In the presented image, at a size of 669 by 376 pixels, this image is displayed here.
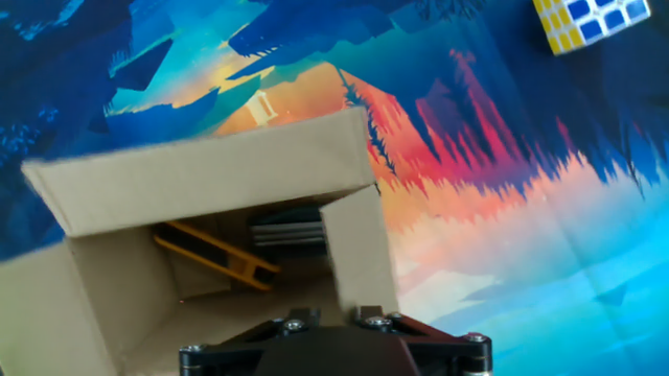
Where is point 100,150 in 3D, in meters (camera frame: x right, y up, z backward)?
(-0.224, 0.041, -0.446)

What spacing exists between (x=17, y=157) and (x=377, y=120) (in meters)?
0.344

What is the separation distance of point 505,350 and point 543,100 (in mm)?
243

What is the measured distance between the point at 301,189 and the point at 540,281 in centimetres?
28.6

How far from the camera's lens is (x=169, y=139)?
443 mm

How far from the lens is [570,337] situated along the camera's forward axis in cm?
46.5

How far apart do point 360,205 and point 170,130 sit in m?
0.238

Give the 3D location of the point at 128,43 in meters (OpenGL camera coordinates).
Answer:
(-0.191, 0.137, -0.429)

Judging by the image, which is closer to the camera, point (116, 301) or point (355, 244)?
point (355, 244)

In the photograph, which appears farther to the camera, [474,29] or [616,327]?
[616,327]

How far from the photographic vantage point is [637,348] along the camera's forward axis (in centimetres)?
46.5

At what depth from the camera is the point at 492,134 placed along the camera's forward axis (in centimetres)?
43.2

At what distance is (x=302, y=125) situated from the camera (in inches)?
10.80

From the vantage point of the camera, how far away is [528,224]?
446 millimetres

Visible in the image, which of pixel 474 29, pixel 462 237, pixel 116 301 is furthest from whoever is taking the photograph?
pixel 462 237

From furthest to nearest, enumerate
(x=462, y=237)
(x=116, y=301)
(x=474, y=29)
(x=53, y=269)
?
1. (x=462, y=237)
2. (x=474, y=29)
3. (x=116, y=301)
4. (x=53, y=269)

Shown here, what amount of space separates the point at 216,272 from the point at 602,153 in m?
0.376

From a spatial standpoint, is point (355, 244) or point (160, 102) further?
point (160, 102)

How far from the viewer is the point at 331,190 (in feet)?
0.966

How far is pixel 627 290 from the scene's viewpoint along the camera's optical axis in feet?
1.492

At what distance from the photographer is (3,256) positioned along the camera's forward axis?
0.466 meters

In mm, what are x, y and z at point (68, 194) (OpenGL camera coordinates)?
(-163, 0, -285)

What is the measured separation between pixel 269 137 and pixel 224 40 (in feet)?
0.633
